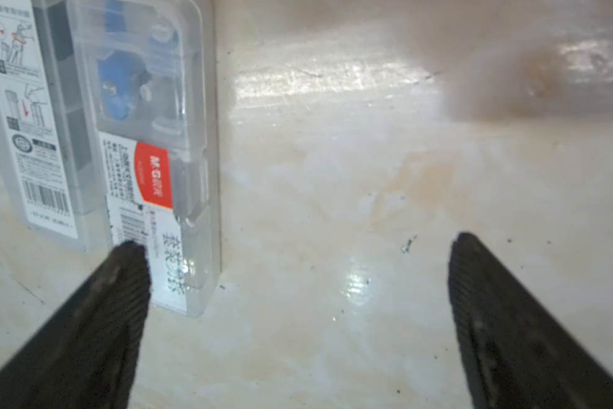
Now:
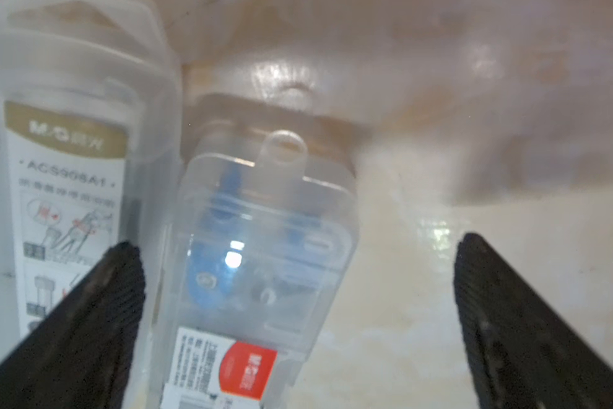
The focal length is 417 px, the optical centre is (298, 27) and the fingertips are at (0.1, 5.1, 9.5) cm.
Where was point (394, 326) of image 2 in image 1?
[292, 160]
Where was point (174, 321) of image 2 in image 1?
[95, 128]
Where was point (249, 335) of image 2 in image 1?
[146, 136]
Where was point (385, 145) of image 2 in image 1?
out of view
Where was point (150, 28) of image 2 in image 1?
out of view
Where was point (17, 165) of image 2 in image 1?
out of view
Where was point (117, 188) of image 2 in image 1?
out of view
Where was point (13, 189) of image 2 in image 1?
out of view
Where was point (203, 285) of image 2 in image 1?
[107, 92]
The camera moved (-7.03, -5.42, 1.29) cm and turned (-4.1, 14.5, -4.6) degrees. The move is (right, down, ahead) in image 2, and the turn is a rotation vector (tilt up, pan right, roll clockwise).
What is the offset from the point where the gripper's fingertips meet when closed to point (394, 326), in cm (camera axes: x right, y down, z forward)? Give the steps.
In image 1: (292, 160)
Lens distortion: small
Corrected for the turn = (292, 160) rotated by (4.1, -14.5, 4.6) degrees = (175, 127)
Disparity in x = 175 - 394 = -219 px
Pixels from centre = 175 - 298 = -123 px
Depth = (focal length * move right - pixels from centre * move ahead) / disparity = (417 * (-7.03) - (-123) * 1.29) / (-219) = (-2931.51 - (-158.67)) / (-219) = -2772.84 / (-219) = 12.7 cm
Right of the camera: about 2.9 cm
Down from the camera: about 8.5 cm
Offset = (right, down, depth) - fingertips = (2.9, 8.5, 12.7) - (0.1, 5.1, 9.5) = (2.8, 3.4, 3.2) cm
Would closing now pinch that exact spot? no
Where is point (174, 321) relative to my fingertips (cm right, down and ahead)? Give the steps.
In image 1: (95, 128)
Lens distortion: small
Corrected for the turn = (95, 128) rotated by (4.1, -14.5, 4.6) degrees = (-61, 88)
Disparity in x = -61 - 174 = -235 px
Pixels from centre = -61 - 298 = -359 px
Depth = (focal length * move right - pixels from centre * move ahead) / disparity = (417 * (-7.03) - (-359) * 1.29) / (-235) = (-2931.51 - (-463.11)) / (-235) = -2468.4 / (-235) = 10.5 cm
Right of the camera: about -3.1 cm
Down from the camera: about 6.9 cm
Offset = (right, down, depth) - fingertips = (-3.1, 6.9, 10.5) - (0.1, 5.1, 9.5) = (-3.2, 1.8, 1.0) cm
Would closing now pinch that exact spot? no
